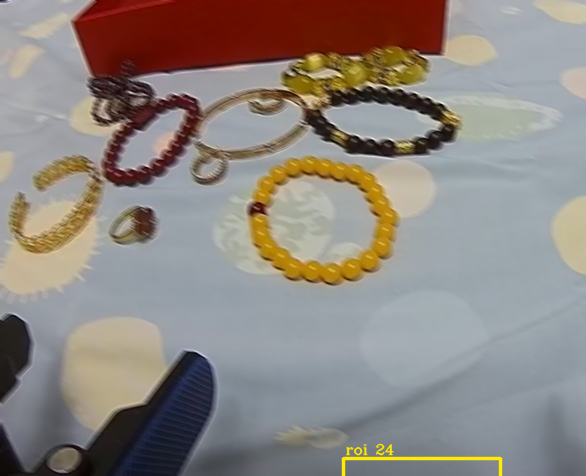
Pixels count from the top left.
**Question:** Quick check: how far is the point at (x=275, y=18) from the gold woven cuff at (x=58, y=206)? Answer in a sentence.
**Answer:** That's roughly 16.0 centimeters.

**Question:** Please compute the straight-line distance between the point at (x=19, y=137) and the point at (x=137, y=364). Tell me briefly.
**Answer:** 21.3 centimeters or so.

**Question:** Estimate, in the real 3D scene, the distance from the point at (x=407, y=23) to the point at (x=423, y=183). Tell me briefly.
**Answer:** Roughly 11.2 centimeters.

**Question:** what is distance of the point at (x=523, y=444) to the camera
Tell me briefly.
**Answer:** Somewhere near 12.6 centimeters.

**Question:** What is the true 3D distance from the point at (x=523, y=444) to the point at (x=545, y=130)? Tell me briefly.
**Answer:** Looks like 15.4 centimeters.

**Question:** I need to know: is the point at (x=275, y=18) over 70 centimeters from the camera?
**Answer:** No.

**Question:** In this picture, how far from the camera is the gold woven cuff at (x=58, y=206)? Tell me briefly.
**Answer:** Around 23.8 centimeters.

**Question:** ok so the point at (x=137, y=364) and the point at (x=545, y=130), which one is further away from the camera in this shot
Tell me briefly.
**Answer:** The point at (x=545, y=130), I'd say.

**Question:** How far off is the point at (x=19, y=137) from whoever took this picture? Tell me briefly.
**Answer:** About 29.3 centimeters.

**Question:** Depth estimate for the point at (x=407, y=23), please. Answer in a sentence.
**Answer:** It's about 25.2 centimeters away.

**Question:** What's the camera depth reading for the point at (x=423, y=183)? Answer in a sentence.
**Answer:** It's roughly 20.1 centimeters from the lens.

